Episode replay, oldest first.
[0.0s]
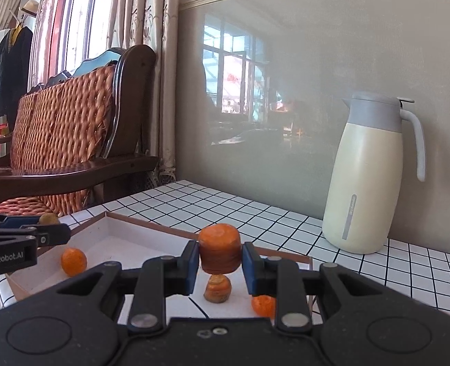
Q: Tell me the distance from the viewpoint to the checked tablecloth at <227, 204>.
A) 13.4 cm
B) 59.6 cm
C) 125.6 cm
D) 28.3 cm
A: B) 59.6 cm
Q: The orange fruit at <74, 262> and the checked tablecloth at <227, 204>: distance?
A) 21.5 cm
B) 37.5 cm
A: B) 37.5 cm
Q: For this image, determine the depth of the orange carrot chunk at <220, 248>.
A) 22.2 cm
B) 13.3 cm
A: B) 13.3 cm
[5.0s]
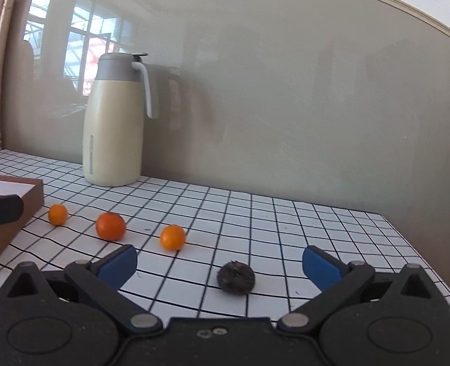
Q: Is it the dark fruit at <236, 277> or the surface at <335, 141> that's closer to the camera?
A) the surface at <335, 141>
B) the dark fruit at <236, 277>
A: B) the dark fruit at <236, 277>
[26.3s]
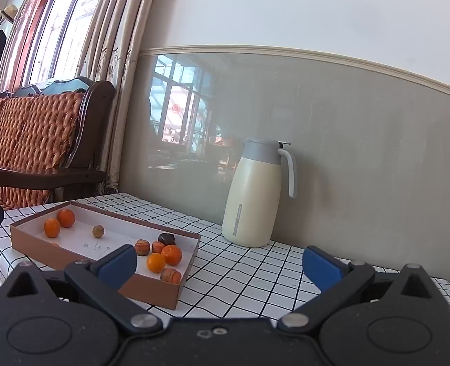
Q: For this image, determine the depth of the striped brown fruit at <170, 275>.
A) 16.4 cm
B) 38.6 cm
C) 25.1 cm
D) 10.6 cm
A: B) 38.6 cm
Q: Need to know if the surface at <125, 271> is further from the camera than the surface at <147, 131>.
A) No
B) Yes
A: A) No
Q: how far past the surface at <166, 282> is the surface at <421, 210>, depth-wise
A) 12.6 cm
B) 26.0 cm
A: B) 26.0 cm
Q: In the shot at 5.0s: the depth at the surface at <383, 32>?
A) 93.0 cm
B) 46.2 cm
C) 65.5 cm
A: B) 46.2 cm
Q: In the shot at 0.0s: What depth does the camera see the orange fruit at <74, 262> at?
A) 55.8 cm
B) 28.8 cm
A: B) 28.8 cm
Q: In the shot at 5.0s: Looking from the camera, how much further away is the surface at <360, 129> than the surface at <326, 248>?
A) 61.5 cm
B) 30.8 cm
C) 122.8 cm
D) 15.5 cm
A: D) 15.5 cm
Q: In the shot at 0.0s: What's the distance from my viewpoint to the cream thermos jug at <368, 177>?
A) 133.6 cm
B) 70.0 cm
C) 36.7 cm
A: C) 36.7 cm
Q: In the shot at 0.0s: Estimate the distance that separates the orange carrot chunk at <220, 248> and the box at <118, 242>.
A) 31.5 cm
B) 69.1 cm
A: A) 31.5 cm
